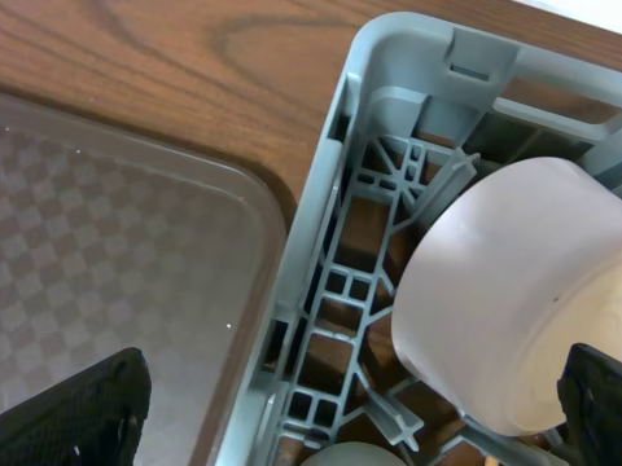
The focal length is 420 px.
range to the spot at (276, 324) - 16 cm
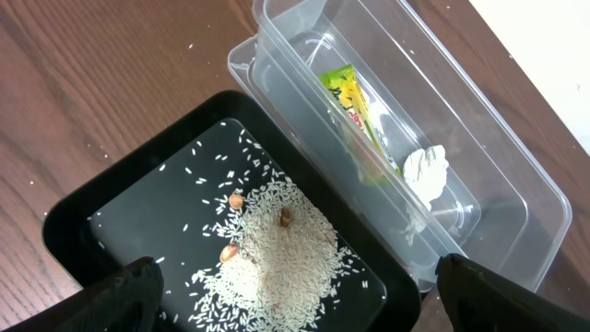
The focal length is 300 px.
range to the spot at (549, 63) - 46 cm
